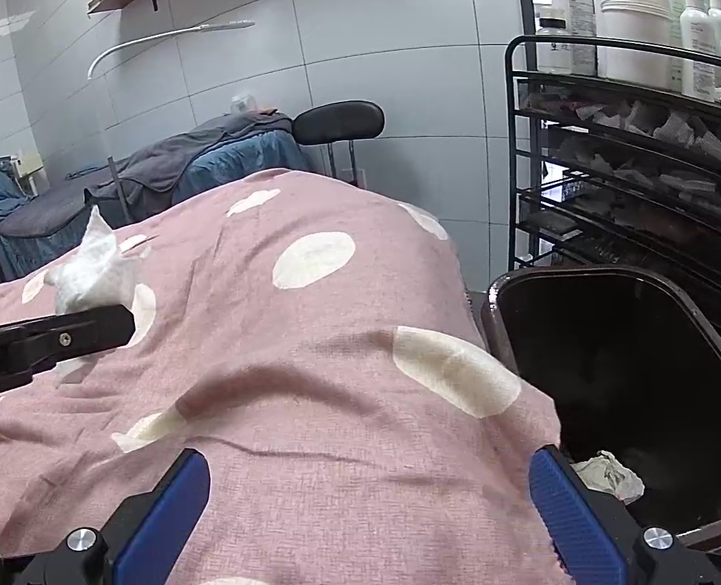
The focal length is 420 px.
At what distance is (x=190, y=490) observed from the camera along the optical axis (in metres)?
0.10

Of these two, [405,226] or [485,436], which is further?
[405,226]

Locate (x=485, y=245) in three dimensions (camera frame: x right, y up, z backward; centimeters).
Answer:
(42.5, 16.7, -139.9)

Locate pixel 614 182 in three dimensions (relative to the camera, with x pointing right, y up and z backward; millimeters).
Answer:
(378, 176, -537)

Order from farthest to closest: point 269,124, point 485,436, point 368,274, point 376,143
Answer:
1. point 376,143
2. point 269,124
3. point 368,274
4. point 485,436

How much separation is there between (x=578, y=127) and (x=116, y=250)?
63.6 cm

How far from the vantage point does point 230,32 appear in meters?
1.33

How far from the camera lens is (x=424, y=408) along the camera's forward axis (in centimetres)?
17.9

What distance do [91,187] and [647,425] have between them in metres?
1.29

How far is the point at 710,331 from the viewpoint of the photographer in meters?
0.27

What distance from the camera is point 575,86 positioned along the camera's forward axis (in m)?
0.56

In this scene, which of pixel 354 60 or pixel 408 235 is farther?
pixel 354 60

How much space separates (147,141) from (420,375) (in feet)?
6.81

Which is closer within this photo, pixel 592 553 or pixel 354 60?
pixel 592 553

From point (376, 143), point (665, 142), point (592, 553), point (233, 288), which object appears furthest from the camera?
point (376, 143)

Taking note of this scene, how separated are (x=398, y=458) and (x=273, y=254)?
235mm

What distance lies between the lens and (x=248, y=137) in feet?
3.73

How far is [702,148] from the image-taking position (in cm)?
37.9

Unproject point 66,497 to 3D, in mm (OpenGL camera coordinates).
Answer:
(-152, -99, -157)

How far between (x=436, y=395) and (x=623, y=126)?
1.742 feet

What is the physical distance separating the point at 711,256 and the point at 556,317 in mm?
314

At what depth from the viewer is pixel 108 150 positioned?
1.93 metres

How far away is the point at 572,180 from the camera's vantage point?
2.080 ft
